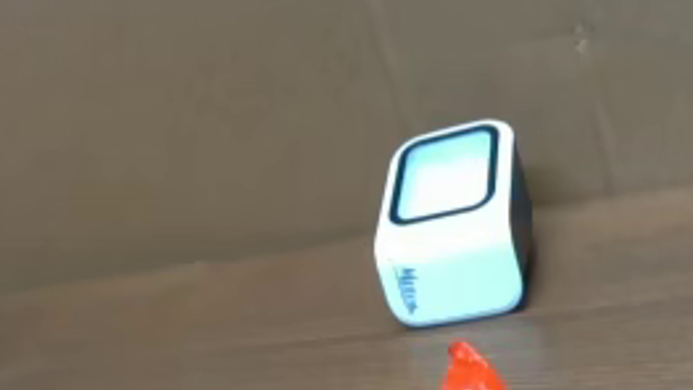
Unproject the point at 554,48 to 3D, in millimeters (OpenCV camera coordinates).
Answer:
(148, -103, 607)

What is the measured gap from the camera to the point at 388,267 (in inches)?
21.14

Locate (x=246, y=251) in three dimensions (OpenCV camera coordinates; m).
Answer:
(-0.094, 0.055, 0.824)

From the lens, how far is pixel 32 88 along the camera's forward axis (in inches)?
33.80

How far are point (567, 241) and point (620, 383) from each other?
0.18 meters

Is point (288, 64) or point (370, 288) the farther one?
point (288, 64)

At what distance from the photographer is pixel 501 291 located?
51.7 centimetres

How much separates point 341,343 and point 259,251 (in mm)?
265

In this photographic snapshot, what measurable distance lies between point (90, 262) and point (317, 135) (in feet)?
1.13

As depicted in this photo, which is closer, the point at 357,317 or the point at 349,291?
the point at 357,317

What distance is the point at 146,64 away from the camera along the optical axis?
781mm

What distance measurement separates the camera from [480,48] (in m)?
0.63

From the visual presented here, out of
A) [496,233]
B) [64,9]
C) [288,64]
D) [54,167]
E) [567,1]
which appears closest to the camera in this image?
[496,233]

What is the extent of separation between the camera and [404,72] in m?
0.67

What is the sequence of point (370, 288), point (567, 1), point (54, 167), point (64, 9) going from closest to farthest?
point (567, 1) < point (370, 288) < point (64, 9) < point (54, 167)

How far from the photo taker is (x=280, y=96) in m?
0.73

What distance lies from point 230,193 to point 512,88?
29.5 cm

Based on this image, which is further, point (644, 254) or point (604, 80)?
point (604, 80)

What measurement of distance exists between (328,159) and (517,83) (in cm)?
18.3

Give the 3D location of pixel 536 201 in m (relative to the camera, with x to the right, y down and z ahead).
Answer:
(0.149, 0.006, 0.662)

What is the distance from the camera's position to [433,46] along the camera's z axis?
2.126 ft

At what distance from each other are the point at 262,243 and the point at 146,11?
228 mm

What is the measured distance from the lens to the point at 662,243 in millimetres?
533
